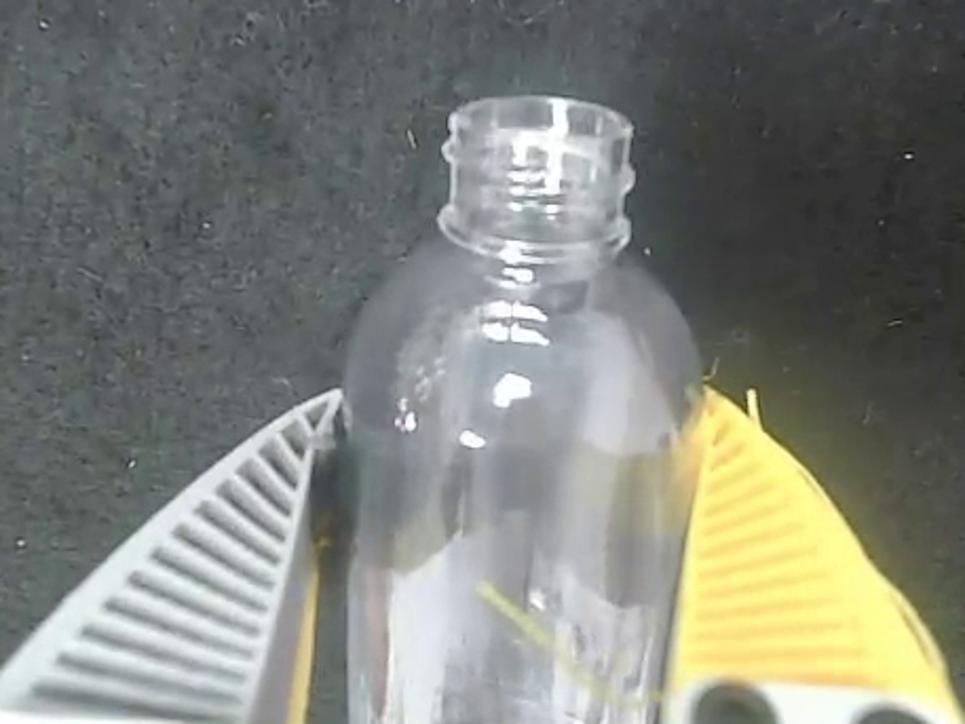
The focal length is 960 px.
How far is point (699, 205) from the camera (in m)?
0.163
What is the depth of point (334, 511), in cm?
11.4
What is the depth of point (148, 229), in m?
0.170
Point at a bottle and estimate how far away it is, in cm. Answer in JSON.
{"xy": [524, 366], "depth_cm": 10.4}
